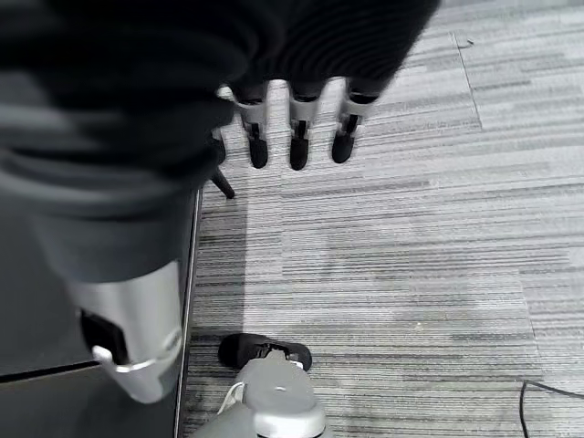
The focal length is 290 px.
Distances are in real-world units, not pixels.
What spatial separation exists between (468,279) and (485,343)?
0.12 meters

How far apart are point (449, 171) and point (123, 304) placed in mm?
705

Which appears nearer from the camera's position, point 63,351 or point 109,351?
point 109,351

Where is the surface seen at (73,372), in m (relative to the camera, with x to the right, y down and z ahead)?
(-0.170, 0.116, 0.240)

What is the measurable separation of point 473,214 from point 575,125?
0.978 feet

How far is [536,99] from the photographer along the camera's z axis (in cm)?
63.3

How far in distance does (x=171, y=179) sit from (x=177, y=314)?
43 mm

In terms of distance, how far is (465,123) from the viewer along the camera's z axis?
25.58 inches

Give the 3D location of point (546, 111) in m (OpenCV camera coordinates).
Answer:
(0.581, -0.263, 0.619)

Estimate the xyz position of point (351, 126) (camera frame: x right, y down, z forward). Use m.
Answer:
(0.040, -0.057, 0.155)

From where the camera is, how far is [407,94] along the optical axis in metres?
0.70

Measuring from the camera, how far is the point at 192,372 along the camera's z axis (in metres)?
0.61

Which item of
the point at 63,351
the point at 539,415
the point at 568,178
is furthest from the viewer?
the point at 568,178

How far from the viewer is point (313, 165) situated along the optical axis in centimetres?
69.7

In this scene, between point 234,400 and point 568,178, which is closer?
point 234,400

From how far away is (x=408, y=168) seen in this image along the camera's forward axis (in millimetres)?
647

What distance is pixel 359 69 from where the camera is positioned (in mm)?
90

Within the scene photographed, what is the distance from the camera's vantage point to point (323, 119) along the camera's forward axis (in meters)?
0.73

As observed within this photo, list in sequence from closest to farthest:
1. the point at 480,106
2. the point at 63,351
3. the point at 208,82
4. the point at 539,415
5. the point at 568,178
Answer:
the point at 208,82 < the point at 63,351 < the point at 539,415 < the point at 568,178 < the point at 480,106

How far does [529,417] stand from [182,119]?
692 millimetres

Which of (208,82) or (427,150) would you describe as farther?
(427,150)

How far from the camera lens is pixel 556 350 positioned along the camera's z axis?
19.43 inches

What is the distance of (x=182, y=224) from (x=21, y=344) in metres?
0.21
